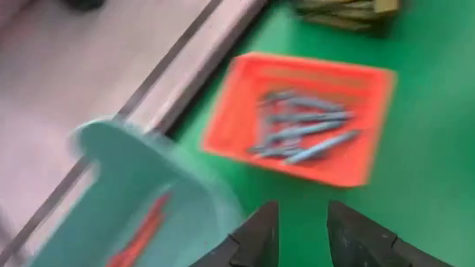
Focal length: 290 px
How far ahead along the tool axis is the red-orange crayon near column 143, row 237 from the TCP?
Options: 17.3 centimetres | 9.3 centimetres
17.3 centimetres
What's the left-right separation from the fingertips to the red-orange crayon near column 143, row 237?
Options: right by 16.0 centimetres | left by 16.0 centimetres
left by 16.0 centimetres
